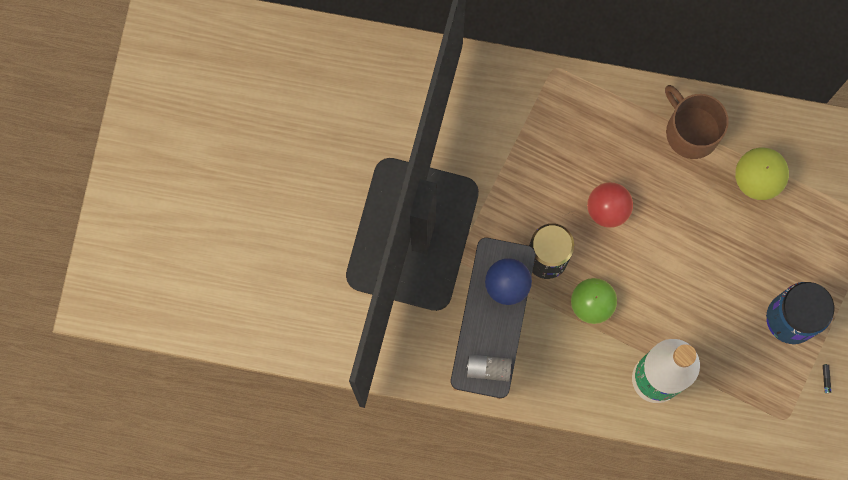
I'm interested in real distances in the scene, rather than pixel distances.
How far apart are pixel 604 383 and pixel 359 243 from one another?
440mm

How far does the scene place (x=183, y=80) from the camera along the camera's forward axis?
8.897 feet

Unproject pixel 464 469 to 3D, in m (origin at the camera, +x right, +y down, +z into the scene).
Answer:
(0.081, 0.458, 3.368)

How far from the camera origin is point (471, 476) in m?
3.365

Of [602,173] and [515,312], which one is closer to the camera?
[515,312]

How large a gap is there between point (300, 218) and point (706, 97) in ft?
2.180

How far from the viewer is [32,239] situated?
3.457 meters

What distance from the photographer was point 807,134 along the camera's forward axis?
8.837ft

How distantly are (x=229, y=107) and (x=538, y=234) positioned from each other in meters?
0.550

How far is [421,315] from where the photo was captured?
2.639m

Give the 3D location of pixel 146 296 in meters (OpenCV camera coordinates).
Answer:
(-0.435, 0.089, 2.646)

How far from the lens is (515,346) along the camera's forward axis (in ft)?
7.968

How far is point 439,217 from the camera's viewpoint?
2.659 metres

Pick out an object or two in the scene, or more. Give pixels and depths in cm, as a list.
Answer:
- jar [800,312]: 251.6 cm

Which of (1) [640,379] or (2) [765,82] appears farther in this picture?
(2) [765,82]

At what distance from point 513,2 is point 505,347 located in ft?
3.143

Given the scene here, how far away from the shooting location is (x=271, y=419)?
3.387 m

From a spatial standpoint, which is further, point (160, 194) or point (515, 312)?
point (160, 194)
